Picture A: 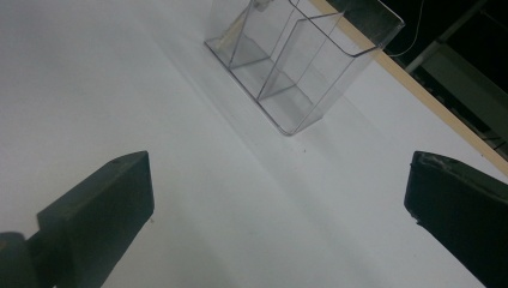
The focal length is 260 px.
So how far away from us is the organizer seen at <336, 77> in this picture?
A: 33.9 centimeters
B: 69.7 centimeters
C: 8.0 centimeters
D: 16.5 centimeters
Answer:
D
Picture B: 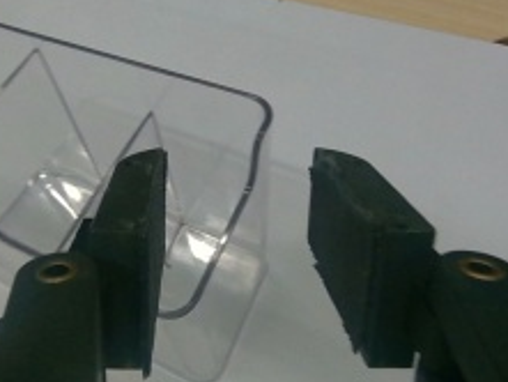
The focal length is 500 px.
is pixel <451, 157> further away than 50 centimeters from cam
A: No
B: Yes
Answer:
A
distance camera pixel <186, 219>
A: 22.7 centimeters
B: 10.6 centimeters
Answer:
A
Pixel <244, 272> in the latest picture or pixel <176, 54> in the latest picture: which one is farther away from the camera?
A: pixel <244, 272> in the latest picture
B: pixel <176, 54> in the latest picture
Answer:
B
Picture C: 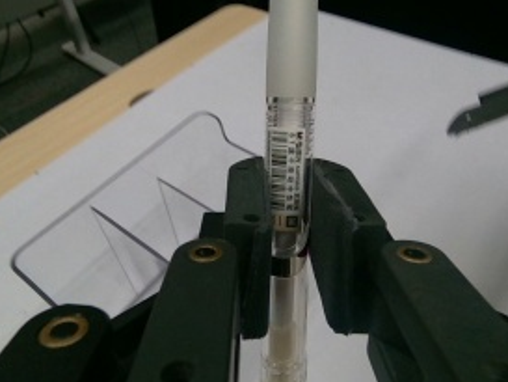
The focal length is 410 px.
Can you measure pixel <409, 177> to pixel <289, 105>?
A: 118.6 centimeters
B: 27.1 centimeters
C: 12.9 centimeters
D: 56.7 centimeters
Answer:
B
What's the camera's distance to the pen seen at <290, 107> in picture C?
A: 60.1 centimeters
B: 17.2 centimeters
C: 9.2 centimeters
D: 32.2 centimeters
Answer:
C
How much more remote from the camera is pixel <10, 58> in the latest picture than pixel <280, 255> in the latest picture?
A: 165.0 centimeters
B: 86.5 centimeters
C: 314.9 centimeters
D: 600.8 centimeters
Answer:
A
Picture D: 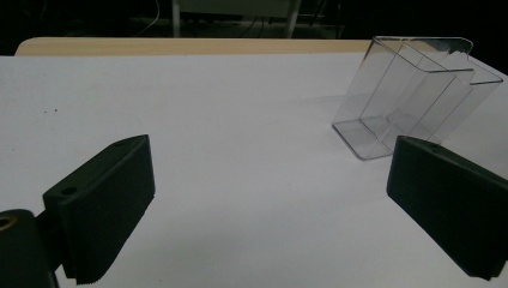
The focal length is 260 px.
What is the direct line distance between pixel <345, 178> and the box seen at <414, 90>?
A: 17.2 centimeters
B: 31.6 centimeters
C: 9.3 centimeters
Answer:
C
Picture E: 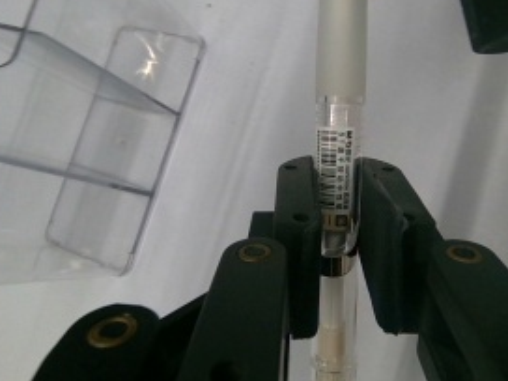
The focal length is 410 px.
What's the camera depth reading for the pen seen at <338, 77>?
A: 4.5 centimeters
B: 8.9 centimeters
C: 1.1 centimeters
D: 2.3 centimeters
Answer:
B
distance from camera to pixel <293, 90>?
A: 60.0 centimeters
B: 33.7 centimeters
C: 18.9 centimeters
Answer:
C
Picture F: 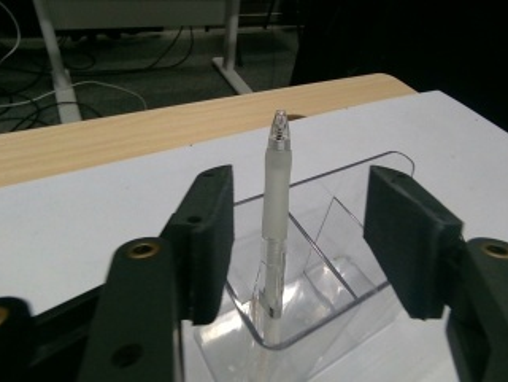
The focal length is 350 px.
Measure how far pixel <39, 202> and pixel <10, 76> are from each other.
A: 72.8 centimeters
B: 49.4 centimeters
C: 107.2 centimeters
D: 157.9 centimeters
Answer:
D
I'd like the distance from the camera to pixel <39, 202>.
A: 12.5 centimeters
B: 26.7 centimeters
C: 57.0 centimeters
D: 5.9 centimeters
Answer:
B
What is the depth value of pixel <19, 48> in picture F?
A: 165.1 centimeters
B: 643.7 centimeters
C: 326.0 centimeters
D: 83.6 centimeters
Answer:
A
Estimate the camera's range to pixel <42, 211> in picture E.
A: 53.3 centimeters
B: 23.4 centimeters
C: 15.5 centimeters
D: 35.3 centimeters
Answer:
C
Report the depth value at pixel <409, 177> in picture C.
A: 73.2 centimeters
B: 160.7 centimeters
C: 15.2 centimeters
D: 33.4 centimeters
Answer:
D
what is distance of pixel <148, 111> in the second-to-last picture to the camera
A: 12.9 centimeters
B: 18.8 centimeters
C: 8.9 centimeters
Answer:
B
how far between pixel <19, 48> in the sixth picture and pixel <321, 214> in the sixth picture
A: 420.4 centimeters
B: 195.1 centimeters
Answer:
B
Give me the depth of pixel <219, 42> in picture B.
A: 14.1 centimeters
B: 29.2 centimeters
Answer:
B
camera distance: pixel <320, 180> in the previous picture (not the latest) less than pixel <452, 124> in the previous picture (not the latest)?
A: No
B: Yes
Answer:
B
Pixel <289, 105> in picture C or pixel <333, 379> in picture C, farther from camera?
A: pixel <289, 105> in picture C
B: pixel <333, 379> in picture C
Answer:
B
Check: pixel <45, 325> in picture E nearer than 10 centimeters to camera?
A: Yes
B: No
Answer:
B
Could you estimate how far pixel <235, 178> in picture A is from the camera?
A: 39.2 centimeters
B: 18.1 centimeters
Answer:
B
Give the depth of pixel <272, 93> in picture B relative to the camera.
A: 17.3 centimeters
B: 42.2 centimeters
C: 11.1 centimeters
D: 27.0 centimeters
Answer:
D
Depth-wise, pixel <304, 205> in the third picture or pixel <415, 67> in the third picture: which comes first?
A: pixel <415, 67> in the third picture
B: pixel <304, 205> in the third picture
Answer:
B
